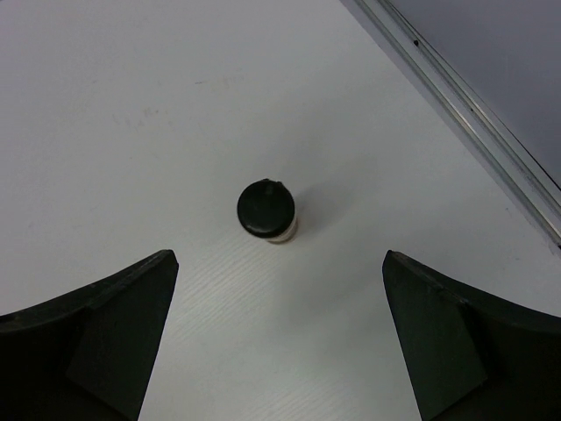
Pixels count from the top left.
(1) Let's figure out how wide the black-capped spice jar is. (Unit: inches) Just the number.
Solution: 1.6
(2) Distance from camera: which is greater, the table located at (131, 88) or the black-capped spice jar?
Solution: table
